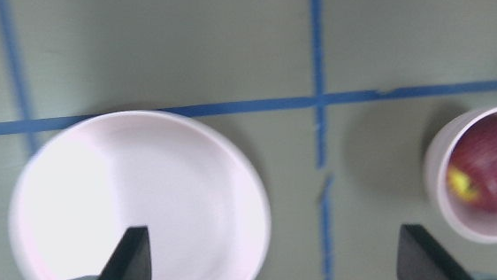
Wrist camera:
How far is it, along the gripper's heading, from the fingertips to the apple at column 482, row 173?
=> about 18.9 cm
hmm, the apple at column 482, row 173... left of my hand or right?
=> right
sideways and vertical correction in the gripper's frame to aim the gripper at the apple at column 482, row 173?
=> right: 18.4 cm, then down: 3.0 cm
